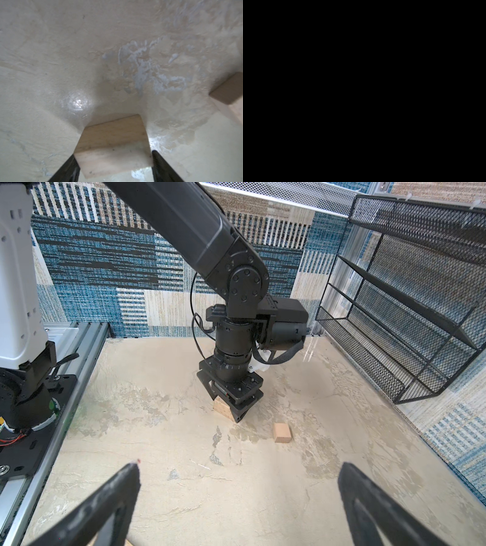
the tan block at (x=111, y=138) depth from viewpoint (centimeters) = 8.2
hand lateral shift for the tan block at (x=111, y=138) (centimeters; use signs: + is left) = +0.3
